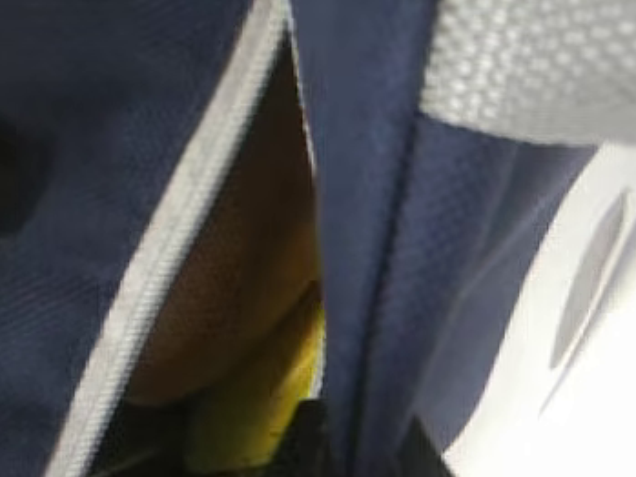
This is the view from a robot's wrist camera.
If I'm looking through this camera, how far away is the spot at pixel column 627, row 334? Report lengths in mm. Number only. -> 315
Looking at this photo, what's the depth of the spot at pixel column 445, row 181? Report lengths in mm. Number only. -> 90
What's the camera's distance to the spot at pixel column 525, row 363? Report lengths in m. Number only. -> 0.318
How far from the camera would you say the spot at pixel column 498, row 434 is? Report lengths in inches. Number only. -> 12.9
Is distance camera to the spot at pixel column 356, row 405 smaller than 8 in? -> Yes.
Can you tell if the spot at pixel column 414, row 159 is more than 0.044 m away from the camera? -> Yes.
